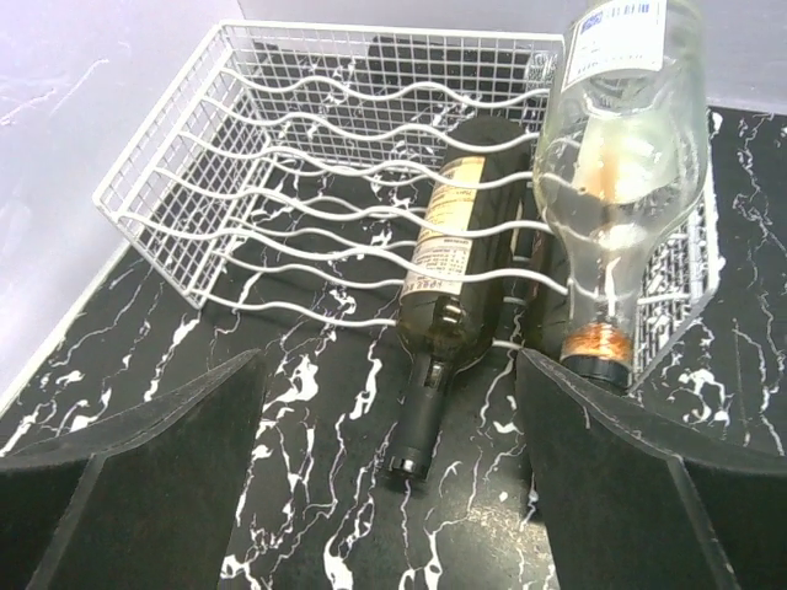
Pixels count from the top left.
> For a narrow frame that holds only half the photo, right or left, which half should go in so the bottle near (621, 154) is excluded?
left
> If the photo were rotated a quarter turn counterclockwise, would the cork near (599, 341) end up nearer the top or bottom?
top
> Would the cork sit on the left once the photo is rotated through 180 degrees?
yes
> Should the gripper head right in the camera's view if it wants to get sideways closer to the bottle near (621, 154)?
yes
